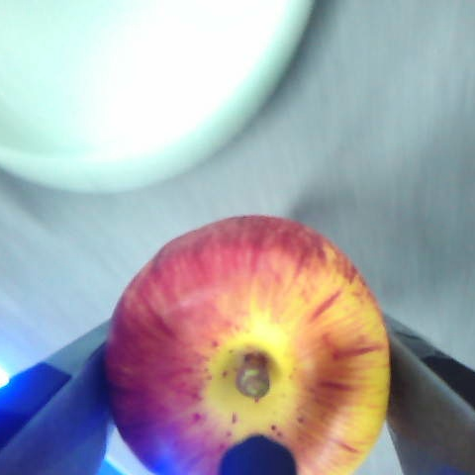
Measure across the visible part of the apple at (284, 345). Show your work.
Physical size ≈ 6.3 cm
Opposite edges: (107, 345), (388, 345)
Size in pixels = 388 − 107 = 281 px
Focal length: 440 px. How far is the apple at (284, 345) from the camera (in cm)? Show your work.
Distance from the camera = focal length × physical size / size in pixels = 440 × 6.3 / 281 = 9.9 cm
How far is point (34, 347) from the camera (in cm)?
22.4
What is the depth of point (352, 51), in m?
0.19
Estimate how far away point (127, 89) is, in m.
0.21
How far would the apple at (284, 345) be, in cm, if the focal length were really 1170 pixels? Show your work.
Distance from the camera = focal length × physical size / size in pixels = 1170 × 6.3 / 281 = 26.2 cm
